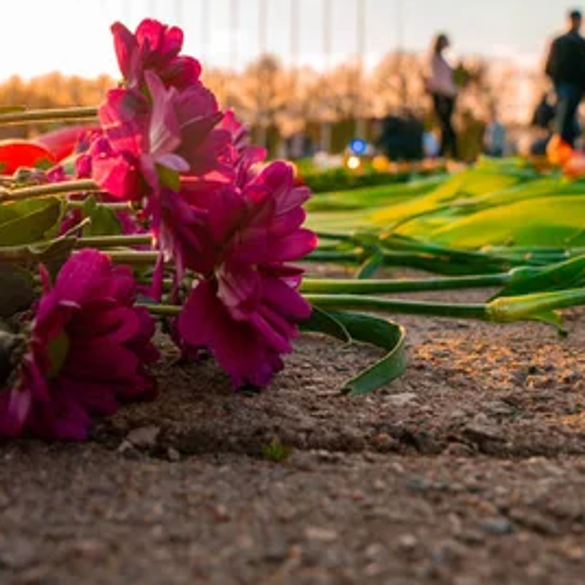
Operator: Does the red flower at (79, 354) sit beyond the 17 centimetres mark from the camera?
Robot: Yes.
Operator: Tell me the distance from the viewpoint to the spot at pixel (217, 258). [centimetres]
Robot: 34.1 centimetres.
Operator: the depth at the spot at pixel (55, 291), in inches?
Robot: 12.9 inches.
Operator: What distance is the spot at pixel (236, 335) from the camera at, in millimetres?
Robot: 357 millimetres.
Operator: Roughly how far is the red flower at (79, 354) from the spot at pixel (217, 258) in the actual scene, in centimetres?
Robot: 5.4 centimetres.
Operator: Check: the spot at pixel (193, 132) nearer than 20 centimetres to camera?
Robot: No.
